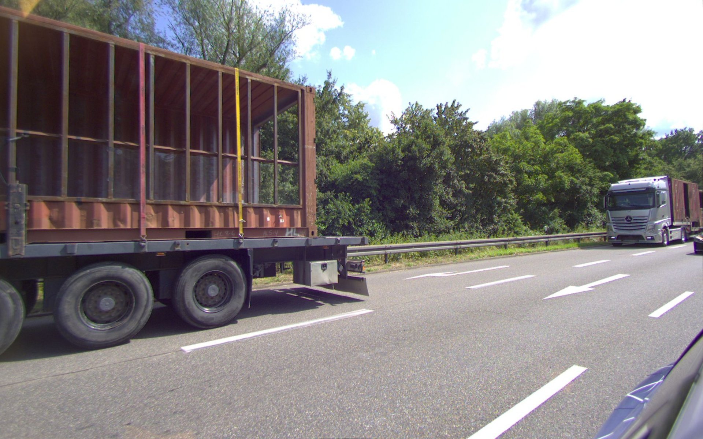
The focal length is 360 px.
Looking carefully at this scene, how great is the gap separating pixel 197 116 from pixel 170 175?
2.46 meters

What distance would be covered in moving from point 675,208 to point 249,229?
2577 cm

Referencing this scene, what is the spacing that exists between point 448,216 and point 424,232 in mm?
2188

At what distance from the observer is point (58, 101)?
6.12m

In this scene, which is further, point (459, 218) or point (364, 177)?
point (459, 218)

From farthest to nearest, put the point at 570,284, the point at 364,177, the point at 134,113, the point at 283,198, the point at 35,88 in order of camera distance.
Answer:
the point at 364,177
the point at 570,284
the point at 134,113
the point at 283,198
the point at 35,88

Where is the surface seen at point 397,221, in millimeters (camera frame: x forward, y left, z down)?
(18560, -2591, 309)

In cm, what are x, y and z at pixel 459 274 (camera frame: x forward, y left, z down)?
(1026, -318, 162)

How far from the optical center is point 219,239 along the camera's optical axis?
17.5ft

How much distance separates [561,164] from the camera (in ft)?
101

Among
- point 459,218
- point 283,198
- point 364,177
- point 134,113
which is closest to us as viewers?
point 283,198

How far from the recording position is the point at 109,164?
259 inches

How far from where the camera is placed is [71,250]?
426 cm

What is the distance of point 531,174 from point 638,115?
13649 millimetres

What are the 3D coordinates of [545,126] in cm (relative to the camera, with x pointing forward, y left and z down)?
(3978, -2174, -935)

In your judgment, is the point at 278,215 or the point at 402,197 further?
the point at 402,197

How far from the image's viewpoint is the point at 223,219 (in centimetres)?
541

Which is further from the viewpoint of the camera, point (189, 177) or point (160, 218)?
point (189, 177)

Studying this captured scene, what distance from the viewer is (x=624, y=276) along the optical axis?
362 inches

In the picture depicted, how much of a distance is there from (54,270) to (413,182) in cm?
1536

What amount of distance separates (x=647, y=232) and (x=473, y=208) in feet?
30.5

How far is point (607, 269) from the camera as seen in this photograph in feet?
35.3

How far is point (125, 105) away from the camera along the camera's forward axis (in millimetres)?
4678
